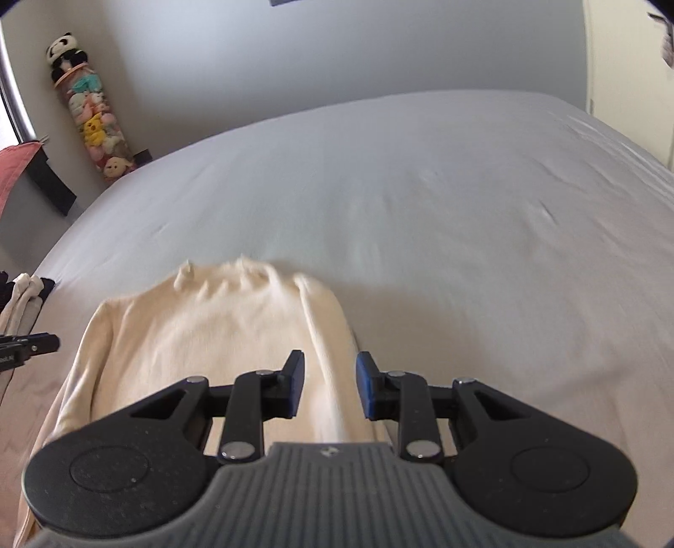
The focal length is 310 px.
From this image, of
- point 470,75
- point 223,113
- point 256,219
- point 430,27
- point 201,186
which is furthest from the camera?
point 223,113

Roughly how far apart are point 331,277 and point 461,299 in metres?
0.138

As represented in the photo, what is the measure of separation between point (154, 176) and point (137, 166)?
1357 mm

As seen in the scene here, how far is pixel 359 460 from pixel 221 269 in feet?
1.199

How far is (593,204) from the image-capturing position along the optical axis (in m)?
0.333

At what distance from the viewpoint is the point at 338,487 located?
0.048 meters

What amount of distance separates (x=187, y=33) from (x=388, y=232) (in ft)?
6.028

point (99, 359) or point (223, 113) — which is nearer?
point (99, 359)

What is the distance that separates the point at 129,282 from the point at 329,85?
155.1 centimetres

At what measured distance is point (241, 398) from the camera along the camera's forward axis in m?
0.081

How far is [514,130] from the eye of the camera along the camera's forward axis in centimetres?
53.6

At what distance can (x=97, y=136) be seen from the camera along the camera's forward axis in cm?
140.0

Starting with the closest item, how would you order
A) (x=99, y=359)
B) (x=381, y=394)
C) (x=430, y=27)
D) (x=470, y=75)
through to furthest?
(x=381, y=394) → (x=99, y=359) → (x=430, y=27) → (x=470, y=75)

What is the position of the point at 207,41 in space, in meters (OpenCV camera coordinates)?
(-0.715, -1.360, 1.268)

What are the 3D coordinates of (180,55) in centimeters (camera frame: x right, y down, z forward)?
(-90.1, -132.7, 130.2)

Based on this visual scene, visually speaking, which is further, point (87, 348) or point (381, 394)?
point (87, 348)

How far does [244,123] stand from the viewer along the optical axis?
1640 mm

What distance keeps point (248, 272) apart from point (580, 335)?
1.198ft

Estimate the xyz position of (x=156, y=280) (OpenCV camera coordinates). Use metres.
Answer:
(-0.263, -0.006, 0.412)

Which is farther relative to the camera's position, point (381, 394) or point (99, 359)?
point (99, 359)

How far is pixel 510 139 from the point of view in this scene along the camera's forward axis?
50.6 cm

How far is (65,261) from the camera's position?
0.588 meters

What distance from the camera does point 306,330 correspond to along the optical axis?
265 mm
